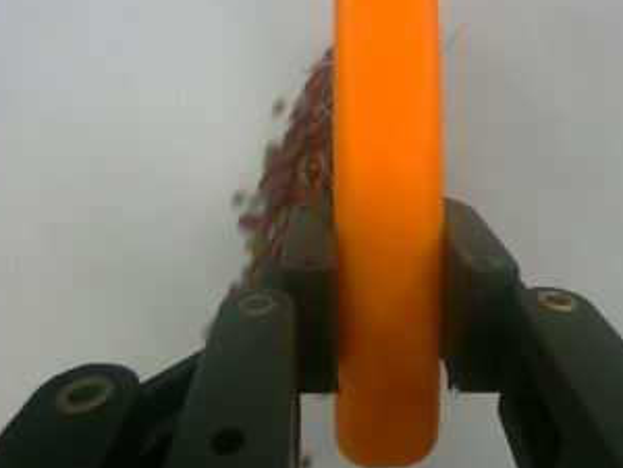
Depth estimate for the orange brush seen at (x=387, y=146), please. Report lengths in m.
Approximately 0.088 m.
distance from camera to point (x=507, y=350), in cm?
Approximately 7.6 cm.
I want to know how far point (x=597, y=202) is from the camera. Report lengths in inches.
Approximately 6.3 in.
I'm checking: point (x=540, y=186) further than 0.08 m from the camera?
Yes.
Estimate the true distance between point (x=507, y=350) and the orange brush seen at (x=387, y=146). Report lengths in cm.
Approximately 4.4 cm.
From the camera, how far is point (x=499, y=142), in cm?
Approximately 16.9 cm.
